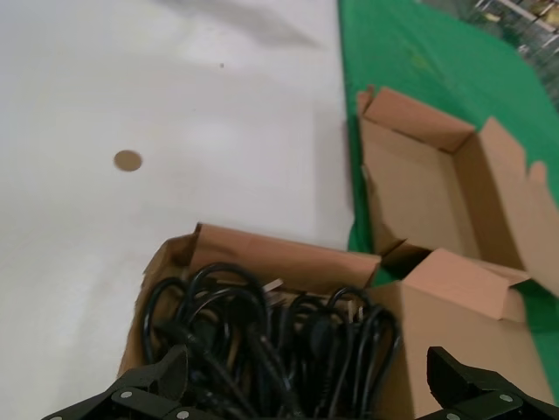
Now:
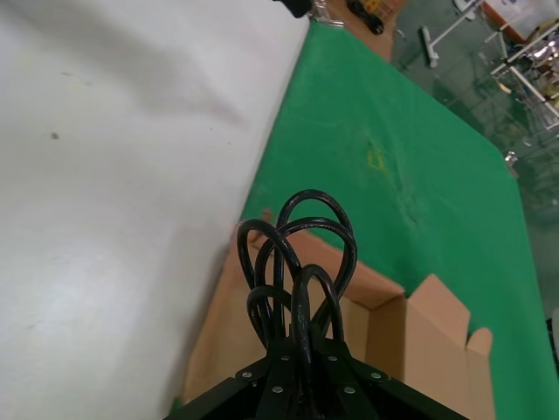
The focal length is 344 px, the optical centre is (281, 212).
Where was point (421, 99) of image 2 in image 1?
[436, 15]
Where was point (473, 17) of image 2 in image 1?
out of view
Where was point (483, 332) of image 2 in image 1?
[539, 165]
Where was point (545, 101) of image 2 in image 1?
[535, 19]
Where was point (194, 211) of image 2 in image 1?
[317, 101]
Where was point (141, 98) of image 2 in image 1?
[255, 37]
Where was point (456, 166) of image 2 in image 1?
[479, 61]
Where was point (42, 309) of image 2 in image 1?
[261, 157]
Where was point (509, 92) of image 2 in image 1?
[498, 19]
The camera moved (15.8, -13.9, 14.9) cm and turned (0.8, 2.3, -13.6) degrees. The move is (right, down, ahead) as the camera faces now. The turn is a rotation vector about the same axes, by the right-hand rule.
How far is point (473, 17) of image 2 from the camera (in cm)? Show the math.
In image 1: out of view, so can't triangulate
Depth by eye: about 407.0 cm
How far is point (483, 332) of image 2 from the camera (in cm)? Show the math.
In image 1: (539, 165)
Lens distortion: small
With the camera's turn undone = (539, 165) rotated by (-0.8, -2.3, 13.6) degrees = (521, 230)
Shift in y = 230 - 332 = -102 px
Pixels from centre = 230 - 212 = 18 px
Depth = (focal length * move down - pixels from centre * move ahead) / shift = (344 * (-13.9) - 18 * 14.9) / (-102) = (-4781.6 - 268.2) / (-102) = -5049.8 / (-102) = 49.5 cm
